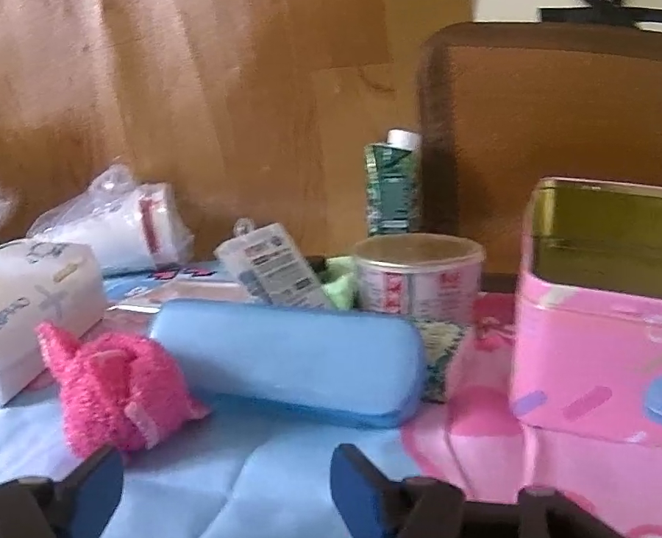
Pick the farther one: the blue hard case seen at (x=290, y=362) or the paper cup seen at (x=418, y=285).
the paper cup
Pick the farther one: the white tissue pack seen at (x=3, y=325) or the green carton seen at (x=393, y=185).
the green carton
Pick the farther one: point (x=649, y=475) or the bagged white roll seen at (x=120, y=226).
the bagged white roll seen at (x=120, y=226)
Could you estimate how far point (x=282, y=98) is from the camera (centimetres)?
56.7 cm
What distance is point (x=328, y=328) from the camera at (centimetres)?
25.4 cm
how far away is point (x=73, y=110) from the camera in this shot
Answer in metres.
0.612 m
